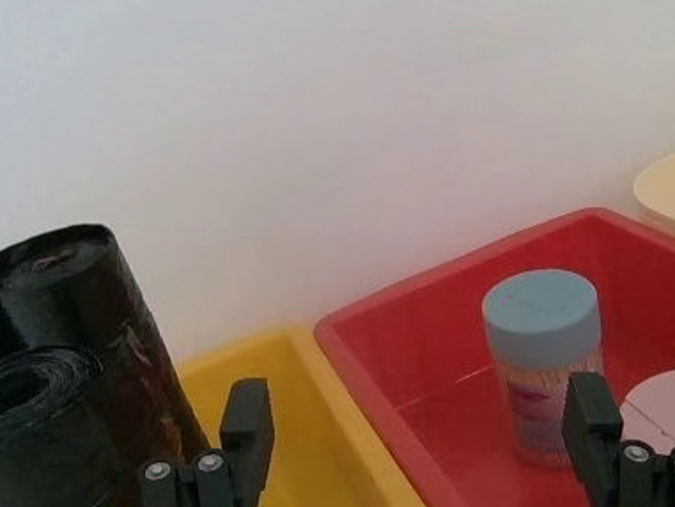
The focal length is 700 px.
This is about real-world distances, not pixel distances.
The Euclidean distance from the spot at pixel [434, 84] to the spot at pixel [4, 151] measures two hundred twenty-three millimetres.
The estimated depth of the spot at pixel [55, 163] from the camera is three hundred forty-six millimetres.
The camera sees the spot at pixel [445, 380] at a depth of three hundred eighty-six millimetres.
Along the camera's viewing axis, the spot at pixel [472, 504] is three hundred four millimetres out.
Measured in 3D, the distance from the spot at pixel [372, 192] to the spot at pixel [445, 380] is one hundred fifteen millimetres.
